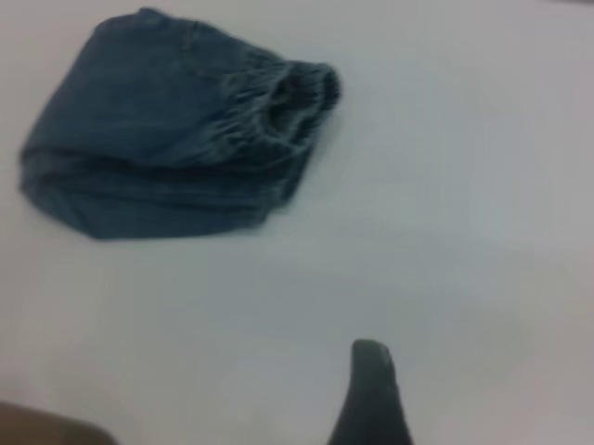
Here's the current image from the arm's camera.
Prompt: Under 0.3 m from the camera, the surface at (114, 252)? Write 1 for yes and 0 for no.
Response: 0

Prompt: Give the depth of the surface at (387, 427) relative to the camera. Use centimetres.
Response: 9.1 cm

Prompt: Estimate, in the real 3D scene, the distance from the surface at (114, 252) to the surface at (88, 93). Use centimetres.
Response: 15.9 cm

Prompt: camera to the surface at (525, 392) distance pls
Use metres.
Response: 0.441 m

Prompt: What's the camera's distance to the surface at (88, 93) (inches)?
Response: 21.5 in

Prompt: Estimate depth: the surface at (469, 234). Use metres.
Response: 0.515 m

